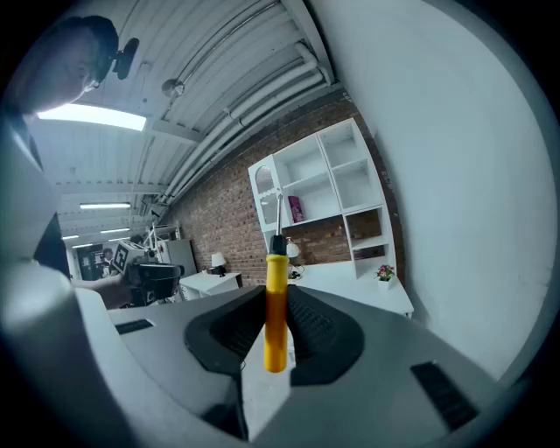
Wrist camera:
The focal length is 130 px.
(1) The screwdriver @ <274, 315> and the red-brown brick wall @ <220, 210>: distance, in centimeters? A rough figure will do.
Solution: 214
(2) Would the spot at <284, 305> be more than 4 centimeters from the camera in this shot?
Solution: yes
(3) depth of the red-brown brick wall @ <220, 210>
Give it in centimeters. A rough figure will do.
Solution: 199
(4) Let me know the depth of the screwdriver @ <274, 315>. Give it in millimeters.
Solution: 98
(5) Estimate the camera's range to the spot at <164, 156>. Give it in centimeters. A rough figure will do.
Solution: 173
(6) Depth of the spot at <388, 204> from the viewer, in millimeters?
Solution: 961
